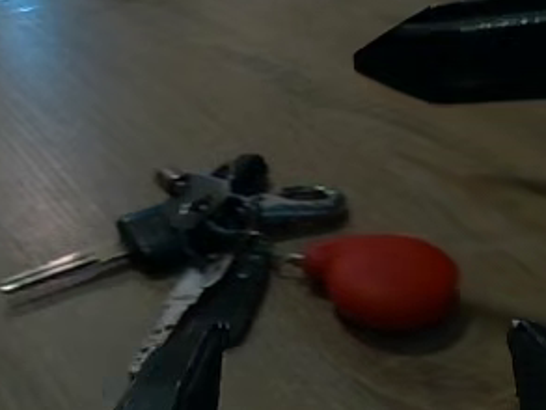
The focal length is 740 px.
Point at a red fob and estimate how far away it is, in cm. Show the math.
Pixel: (392, 284)
Opposite edges: (321, 283), (457, 283)
Span in the image = 457 - 321 = 136 px
Actual span ≈ 4.3 cm
Depth = focal length · actual span / span in the image = 740 · 4.3 / 136 = 23.4 cm
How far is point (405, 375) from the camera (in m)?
0.217
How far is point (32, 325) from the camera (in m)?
0.230
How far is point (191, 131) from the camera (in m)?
0.339
